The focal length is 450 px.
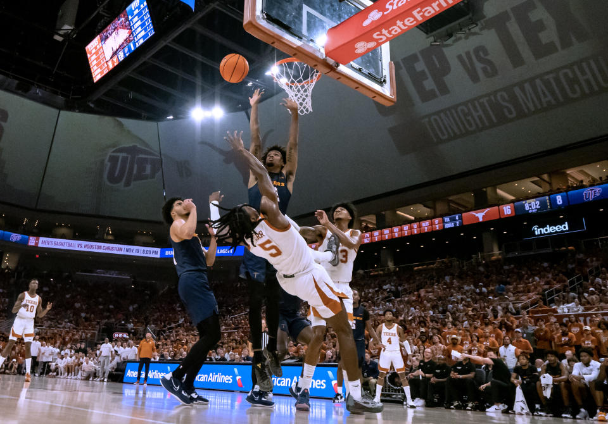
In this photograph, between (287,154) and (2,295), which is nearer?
(287,154)

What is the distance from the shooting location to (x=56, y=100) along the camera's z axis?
2250 centimetres

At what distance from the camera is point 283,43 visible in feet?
18.4

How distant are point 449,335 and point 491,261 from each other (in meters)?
11.3

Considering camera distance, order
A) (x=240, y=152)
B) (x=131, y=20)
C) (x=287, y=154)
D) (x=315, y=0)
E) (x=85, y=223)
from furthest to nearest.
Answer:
(x=85, y=223) → (x=131, y=20) → (x=315, y=0) → (x=287, y=154) → (x=240, y=152)

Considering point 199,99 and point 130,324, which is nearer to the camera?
point 199,99

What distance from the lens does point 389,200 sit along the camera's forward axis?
23.1 m

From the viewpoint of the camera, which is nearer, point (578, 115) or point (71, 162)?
point (578, 115)

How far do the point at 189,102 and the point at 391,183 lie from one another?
9929 mm

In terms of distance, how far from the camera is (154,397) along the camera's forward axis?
5309 mm

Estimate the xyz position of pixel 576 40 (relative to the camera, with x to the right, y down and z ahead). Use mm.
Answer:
(8192, -5167, 13602)

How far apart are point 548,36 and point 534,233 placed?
9218 mm

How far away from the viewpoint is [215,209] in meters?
4.54

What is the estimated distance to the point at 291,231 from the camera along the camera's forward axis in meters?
3.47

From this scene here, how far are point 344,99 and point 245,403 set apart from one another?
1472 centimetres

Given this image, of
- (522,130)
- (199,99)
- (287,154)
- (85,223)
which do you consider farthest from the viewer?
(85,223)

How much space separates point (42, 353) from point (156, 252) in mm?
12027

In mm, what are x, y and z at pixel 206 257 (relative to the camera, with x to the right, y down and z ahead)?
(-1021, 482, 4754)

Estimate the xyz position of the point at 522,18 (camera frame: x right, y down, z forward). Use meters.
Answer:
(6.65, -5.88, 13.77)

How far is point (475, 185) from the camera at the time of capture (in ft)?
69.0

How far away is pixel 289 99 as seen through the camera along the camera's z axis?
5.09 metres

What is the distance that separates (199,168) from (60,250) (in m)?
10.3

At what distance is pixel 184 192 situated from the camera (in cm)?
2547
